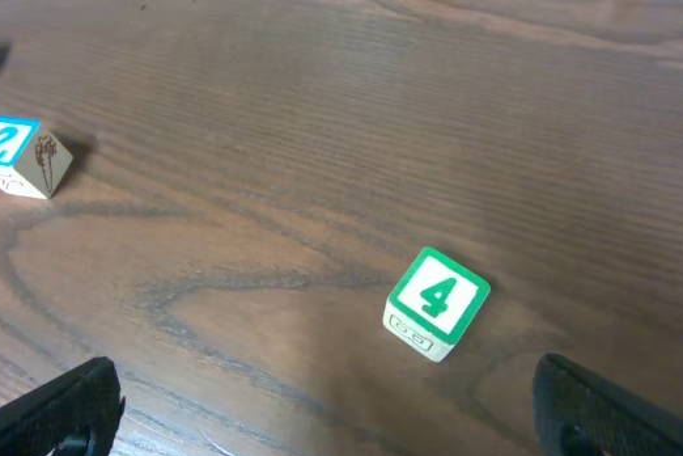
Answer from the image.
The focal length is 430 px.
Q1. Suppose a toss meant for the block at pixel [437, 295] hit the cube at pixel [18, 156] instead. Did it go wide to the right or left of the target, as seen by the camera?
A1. left

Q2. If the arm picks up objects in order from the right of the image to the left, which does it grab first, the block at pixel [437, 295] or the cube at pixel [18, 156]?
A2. the block

